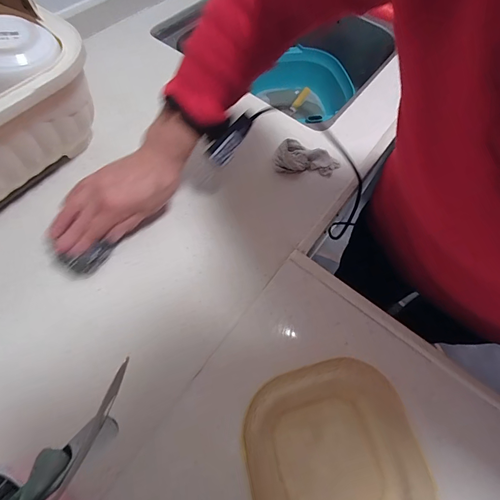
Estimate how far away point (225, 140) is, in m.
0.39
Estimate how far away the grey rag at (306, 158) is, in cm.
48.3
